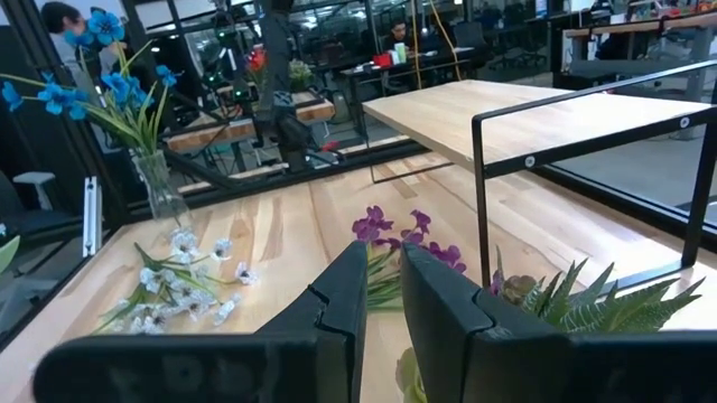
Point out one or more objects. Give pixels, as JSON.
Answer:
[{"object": "clear glass vase", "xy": [163, 191]}]

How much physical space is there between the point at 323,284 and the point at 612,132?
0.924 feet

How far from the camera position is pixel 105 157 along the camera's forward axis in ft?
2.229

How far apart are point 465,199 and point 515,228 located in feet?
0.360

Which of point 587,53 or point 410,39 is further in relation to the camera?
point 410,39

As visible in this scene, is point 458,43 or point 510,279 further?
point 458,43

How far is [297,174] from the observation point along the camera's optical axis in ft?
2.474

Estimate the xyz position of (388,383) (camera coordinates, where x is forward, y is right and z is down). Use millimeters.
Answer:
(282, 24, 143)

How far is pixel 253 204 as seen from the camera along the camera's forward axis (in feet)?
2.280

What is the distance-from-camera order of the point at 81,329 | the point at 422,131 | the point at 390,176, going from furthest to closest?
the point at 390,176 > the point at 81,329 > the point at 422,131

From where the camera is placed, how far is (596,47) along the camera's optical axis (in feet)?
11.308

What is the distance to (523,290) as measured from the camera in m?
0.191

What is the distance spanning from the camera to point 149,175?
57.8 cm

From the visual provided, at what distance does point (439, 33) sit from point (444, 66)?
403 millimetres

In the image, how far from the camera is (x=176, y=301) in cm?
41.1

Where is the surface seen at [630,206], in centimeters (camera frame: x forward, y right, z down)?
(42.6, 32.2, 1.0)

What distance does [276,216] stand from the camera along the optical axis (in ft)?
2.034

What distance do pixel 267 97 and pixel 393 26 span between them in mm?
4219
